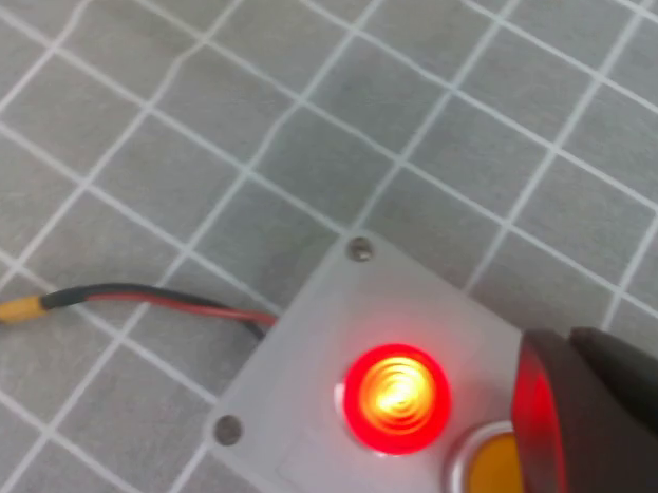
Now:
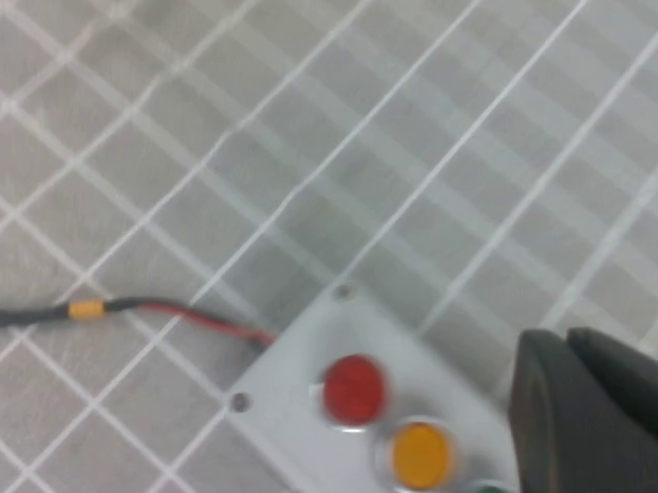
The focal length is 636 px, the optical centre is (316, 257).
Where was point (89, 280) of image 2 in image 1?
[22, 269]
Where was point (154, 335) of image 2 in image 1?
[118, 329]
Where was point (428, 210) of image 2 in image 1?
[454, 129]
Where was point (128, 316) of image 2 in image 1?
[78, 310]
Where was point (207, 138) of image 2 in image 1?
[156, 68]
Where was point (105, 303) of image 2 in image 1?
[42, 299]
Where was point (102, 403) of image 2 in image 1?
[60, 430]
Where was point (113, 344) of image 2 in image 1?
[64, 351]
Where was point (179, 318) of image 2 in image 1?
[146, 304]
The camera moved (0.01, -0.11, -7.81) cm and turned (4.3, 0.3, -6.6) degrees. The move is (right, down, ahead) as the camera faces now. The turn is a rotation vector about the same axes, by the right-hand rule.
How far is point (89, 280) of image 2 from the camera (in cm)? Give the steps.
In image 1: (22, 269)
Lens distortion: small
Corrected for the turn = (22, 269) rotated by (-4.3, -0.3, 6.6) degrees = (15, 283)
Parallax in x = 15 − 89 = -74 px
Pixels from centre = 15 − 316 = -301 px
Depth = (focal length × move right − pixels from centre × move ahead) / parallax = (636 × 0.01 − (-301) × (-7.81)) / (-74) = (6.36 − 2350.81) / (-74) = -2344.45 / (-74) = 31.7 cm
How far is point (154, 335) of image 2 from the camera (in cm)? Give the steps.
In image 1: (118, 329)
Lens distortion: small
Corrected for the turn = (118, 329) rotated by (-4.3, -0.3, 6.6) degrees = (103, 354)
Parallax in x = 103 − 154 = -51 px
Pixels from centre = 103 − 316 = -213 px
Depth = (focal length × move right − pixels from centre × move ahead) / parallax = (636 × 0.01 − (-213) × (-7.81)) / (-51) = (6.36 − 1663.53) / (-51) = -1657.17 / (-51) = 32.5 cm
